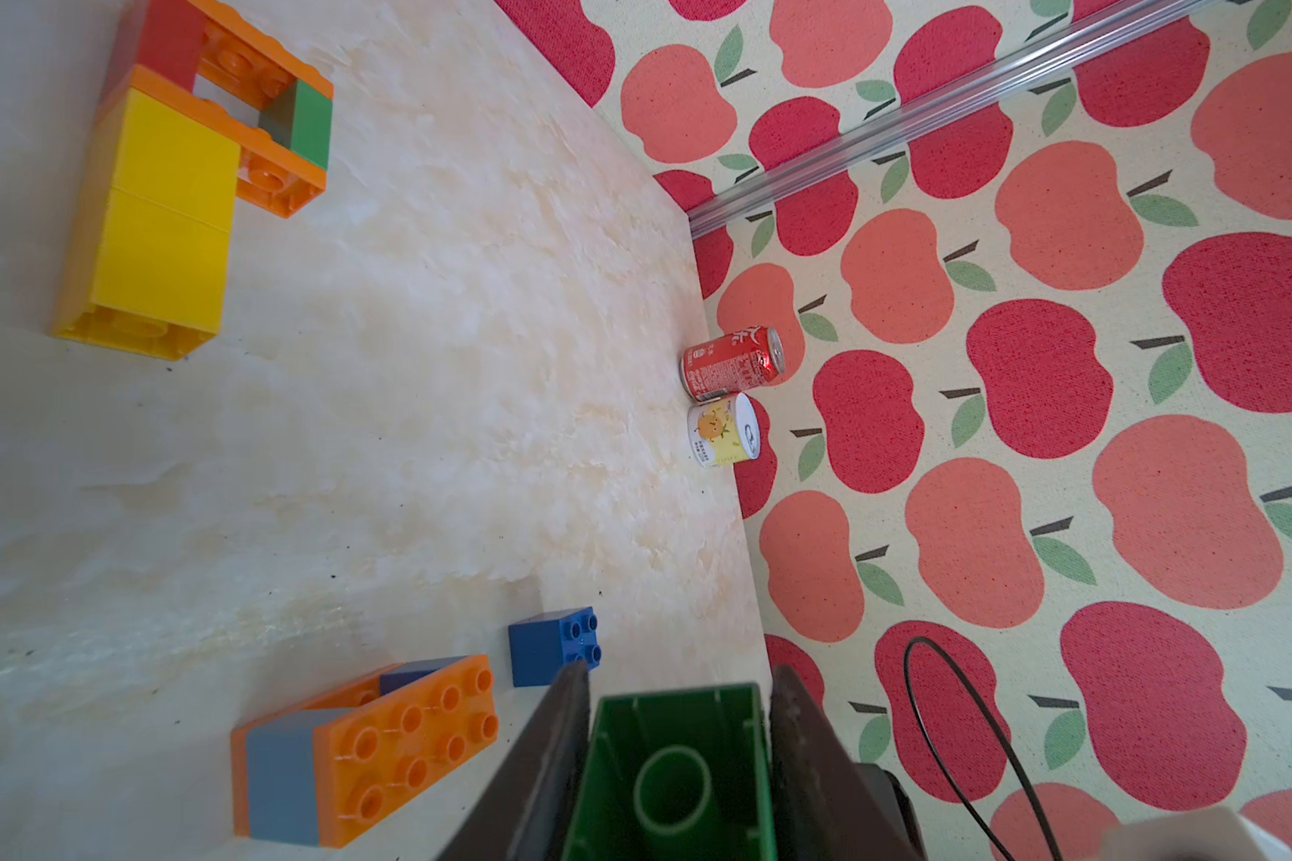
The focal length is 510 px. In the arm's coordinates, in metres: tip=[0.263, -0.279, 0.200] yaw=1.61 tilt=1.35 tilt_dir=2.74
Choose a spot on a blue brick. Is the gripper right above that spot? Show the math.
Blue brick: pixel (551, 650)
Spot straight below the gripper: (678, 685)
Error right in the picture ≈ 0.141 m, after correcting for the viewing angle (in raw pixels, the point is left of the landing spot)
Error up in the picture ≈ 0.042 m
Picture right, in the arm's axes = (cos(yaw), sin(yaw)) = (cos(1.61), sin(1.61)) = (-0.039, 0.999)
Picture up, in the arm's axes = (-sin(yaw), cos(yaw)) = (-0.999, -0.039)
Move = error right * picture right + error up * picture up = 0.141 * (-0.039, 0.999) + 0.042 * (-0.999, -0.039) = (-0.047, 0.139) m
Goal = tip + move = (0.263, -0.279) + (-0.047, 0.139) = (0.216, -0.140) m
Distance to move = sqrt((-0.047)^2 + 0.139^2) = 0.147 m
Lined up (within 0.02 m)? 0.147 >= 0.02, so no
